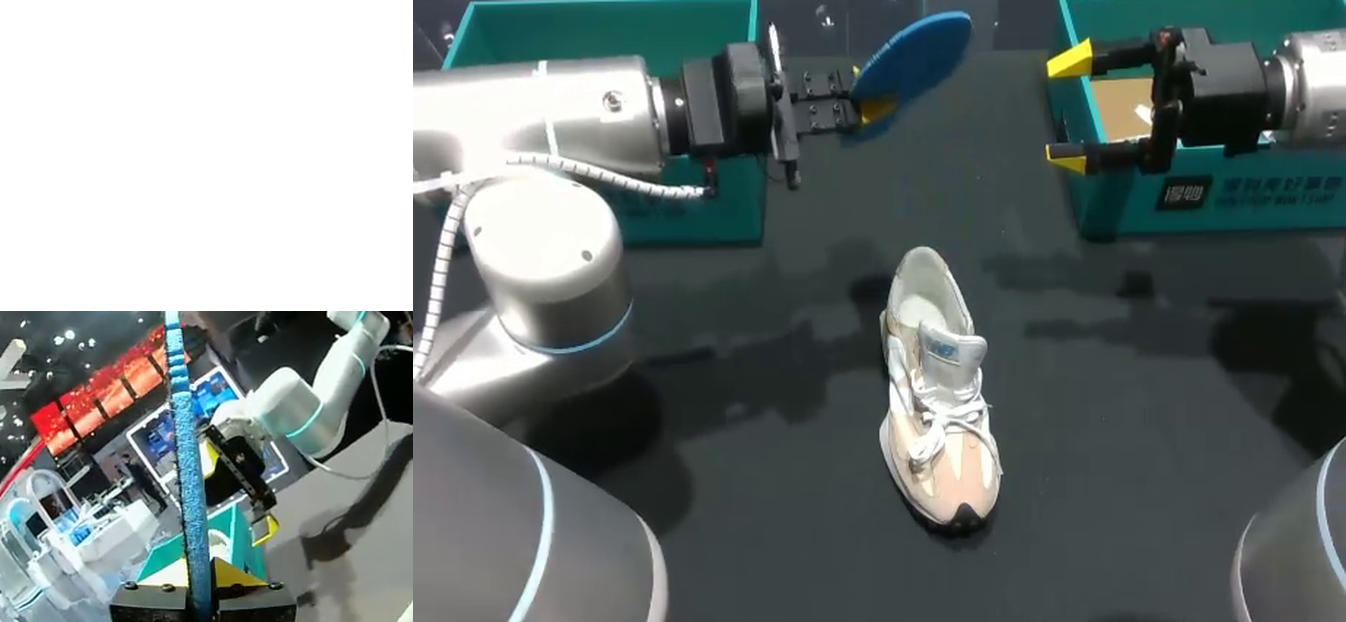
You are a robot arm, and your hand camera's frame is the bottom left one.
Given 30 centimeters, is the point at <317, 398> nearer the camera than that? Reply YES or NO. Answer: NO.
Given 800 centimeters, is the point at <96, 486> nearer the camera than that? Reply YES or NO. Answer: YES.
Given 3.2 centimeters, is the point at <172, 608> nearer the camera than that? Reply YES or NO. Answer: NO.
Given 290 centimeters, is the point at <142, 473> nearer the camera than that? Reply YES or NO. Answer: NO.
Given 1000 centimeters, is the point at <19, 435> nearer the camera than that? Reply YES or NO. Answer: YES.
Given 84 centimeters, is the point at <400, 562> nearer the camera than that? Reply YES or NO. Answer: YES.
